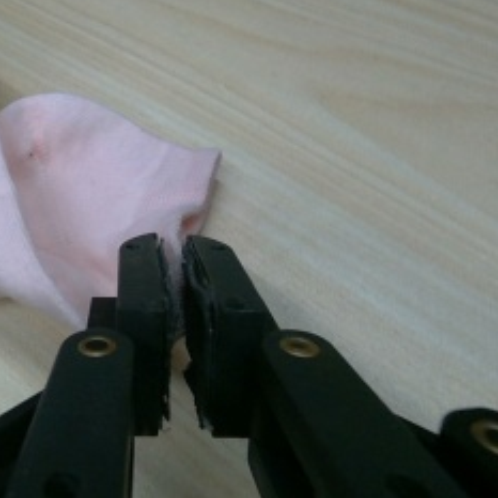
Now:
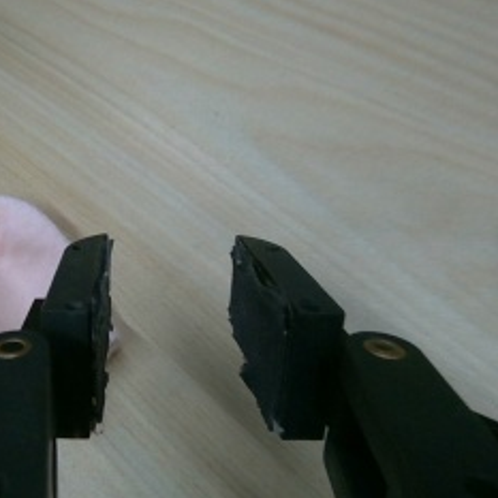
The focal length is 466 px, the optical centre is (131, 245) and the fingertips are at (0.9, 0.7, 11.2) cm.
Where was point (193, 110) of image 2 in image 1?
[248, 71]
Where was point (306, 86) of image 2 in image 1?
[365, 47]
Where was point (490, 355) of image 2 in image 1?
out of view
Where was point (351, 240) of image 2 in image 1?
[441, 194]
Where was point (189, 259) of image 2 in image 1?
[269, 221]
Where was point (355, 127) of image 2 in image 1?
[424, 85]
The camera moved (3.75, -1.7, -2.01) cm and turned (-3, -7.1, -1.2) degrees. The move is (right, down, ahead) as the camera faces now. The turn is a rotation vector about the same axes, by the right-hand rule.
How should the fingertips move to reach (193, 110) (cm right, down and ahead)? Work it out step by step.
In image 1: (248, 71)
Lens distortion: small
With the camera's turn undone = (248, 71) rotated by (3, 7.1, 1.2) degrees = (319, 38)
Parallax in x = 319 − 193 = 126 px
Pixels from centre = 319 − 131 = 188 px
Depth = (focal length × move right − pixels from centre × move ahead) ÷ parallax = (466 × 3.75 − 188 × (-2.01)) ÷ 126 = (1747.5 − (-377.88)) ÷ 126 = 2125.38 ÷ 126 = 16.9 cm
Right of the camera = (x − centre x) × depth ÷ focal length = (193 − 131) × 16.9 ÷ 466 = 2.2 cm
Down from the camera = (y − centre y) × depth ÷ focal length = (110 − 245) × 16.9 ÷ 466 = -4.9 cm
From the fingertips = (right, down, depth) − fingertips = (2.2, -4.9, 16.9) − (0.9, 0.7, 11.2) = (1.3, -5.6, 5.7) cm
Between the fingers? no
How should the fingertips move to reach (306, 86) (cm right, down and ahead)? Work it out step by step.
In image 1: (365, 47)
Lens distortion: small
With the camera's turn undone = (365, 47) rotated by (3, 7.1, 1.2) degrees = (455, 7)
Parallax in x = 455 − 306 = 149 px
Pixels from centre = 455 − 131 = 324 px
Depth = (focal length × move right − pixels from centre × move ahead) ÷ parallax = (466 × 3.75 − 324 × (-2.01)) ÷ 149 = (1747.5 − (-651.24)) ÷ 149 = 2398.74 ÷ 149 = 16.1 cm
Right of the camera = (x − centre x) × depth ÷ focal length = (306 − 131) × 16.1 ÷ 466 = 6.0 cm
Down from the camera = (y − centre y) × depth ÷ focal length = (86 − 245) × 16.1 ÷ 466 = -5.5 cm
From the fingertips = (right, down, depth) − fingertips = (6.0, -5.5, 16.1) − (0.9, 0.7, 11.2) = (5.1, -6.2, 4.9) cm
Between the fingers? no
